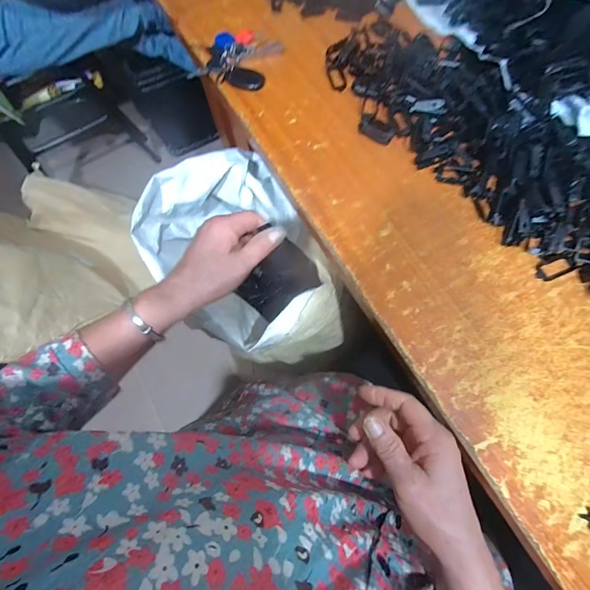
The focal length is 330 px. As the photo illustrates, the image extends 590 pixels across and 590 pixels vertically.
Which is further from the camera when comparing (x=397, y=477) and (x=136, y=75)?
(x=136, y=75)

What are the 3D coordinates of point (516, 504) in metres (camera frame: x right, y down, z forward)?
(0.219, 0.207, 0.330)

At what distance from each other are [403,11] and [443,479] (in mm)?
673

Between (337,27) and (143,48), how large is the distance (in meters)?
0.639

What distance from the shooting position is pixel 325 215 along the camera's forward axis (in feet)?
1.420

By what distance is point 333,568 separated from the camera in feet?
0.675

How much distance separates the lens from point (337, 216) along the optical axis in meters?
0.432

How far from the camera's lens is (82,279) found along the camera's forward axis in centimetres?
90.0

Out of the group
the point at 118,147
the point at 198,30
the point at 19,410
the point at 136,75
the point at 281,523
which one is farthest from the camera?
the point at 118,147

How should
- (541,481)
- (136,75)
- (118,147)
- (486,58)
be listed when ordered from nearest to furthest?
(541,481) < (486,58) < (136,75) < (118,147)

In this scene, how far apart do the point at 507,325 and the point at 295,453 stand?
0.926ft

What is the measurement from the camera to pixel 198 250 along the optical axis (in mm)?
314

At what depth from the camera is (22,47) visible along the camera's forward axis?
0.751 m

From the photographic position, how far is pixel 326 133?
477 mm

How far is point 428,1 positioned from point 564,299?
0.518m

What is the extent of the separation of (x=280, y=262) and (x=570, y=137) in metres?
0.486

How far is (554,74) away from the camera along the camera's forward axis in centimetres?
43.1

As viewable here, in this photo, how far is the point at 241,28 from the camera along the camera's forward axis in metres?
0.550

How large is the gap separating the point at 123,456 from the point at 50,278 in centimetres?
82.9

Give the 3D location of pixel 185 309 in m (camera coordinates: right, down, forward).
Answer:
(-0.102, 0.013, 0.311)

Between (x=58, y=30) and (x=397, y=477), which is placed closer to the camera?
(x=397, y=477)

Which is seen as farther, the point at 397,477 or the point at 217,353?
the point at 217,353

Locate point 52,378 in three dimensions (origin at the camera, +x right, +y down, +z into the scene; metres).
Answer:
(-0.199, 0.068, 0.274)
